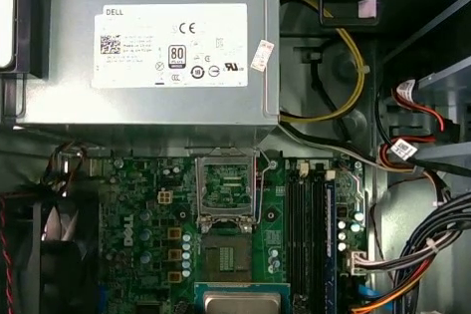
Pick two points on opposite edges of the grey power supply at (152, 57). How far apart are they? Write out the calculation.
Actual size ≈ 11.7 cm
Endpoints: (48, 57), (276, 59)
Size in pixels = √((276 − 48)² + (59 − 57)²) = 228 px
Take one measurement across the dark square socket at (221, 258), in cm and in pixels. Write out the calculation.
Actual size ≈ 4.1 cm
Endpoints: (202, 258), (251, 258)
Size in pixels = 251 − 202 = 49 px
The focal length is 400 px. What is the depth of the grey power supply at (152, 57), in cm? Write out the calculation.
Distance from the camera = focal length × actual size / size in pixels = 400 × 11.7 / 228 = 20.5 cm
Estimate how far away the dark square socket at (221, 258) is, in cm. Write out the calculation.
Distance from the camera = focal length × actual size / size in pixels = 400 × 4.1 / 49 = 33.5 cm
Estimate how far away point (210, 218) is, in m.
0.333
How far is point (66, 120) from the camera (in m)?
0.200
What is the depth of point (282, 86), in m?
0.353
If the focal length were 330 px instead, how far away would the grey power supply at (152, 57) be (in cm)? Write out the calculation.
Distance from the camera = focal length × actual size / size in pixels = 330 × 11.7 / 228 = 16.9 cm
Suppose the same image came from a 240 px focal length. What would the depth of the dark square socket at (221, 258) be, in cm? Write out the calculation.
Distance from the camera = focal length × actual size / size in pixels = 240 × 4.1 / 49 = 20.1 cm
